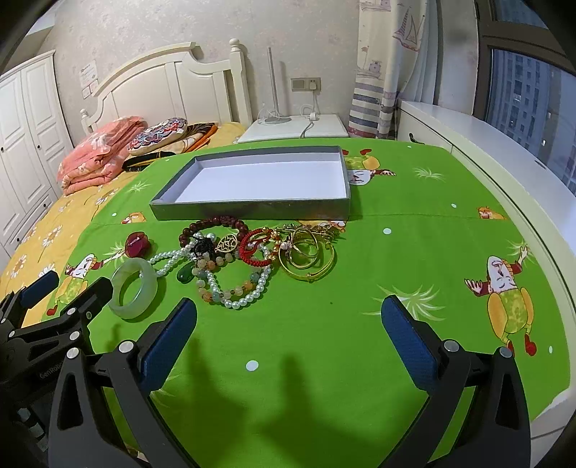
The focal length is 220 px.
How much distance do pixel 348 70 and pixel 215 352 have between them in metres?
1.414

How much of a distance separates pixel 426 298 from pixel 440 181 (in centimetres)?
25.4

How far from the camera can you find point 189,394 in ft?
0.451

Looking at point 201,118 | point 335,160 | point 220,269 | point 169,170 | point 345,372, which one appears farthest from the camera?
point 201,118

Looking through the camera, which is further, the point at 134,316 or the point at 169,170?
the point at 169,170

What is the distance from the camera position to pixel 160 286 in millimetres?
221

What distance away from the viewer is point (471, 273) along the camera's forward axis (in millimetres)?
189

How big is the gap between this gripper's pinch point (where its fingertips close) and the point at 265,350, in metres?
0.071

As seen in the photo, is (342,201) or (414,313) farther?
(342,201)

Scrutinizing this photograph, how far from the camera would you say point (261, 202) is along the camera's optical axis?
26.5cm

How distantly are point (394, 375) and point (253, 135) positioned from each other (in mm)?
1103

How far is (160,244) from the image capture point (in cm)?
27.1

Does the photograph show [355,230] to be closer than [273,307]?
No

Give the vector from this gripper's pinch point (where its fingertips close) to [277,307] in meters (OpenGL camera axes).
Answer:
(-0.012, -0.027, -0.066)

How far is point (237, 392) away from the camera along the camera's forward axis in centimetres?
14.1

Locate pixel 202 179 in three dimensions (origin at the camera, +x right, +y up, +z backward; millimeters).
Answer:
(-165, 111, -387)

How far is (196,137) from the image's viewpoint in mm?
1029

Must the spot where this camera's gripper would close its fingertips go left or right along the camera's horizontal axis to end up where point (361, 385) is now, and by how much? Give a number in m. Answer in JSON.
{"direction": "right", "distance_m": 0.054}

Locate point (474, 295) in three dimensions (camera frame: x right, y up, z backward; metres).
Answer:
(0.196, -0.061, -0.169)

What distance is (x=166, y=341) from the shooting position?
0.075m

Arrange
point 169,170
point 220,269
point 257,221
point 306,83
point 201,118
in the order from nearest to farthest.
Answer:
point 220,269 < point 257,221 < point 169,170 < point 306,83 < point 201,118

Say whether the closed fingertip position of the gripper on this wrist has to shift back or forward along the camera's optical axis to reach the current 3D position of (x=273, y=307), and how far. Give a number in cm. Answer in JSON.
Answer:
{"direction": "forward", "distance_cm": 6.7}

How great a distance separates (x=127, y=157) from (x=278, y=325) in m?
1.431

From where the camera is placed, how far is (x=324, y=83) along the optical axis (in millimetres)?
1065

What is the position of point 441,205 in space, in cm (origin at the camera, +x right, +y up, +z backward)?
(23.0, 5.0, -27.6)

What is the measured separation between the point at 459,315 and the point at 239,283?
0.225 meters

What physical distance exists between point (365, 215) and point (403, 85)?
28.69 inches
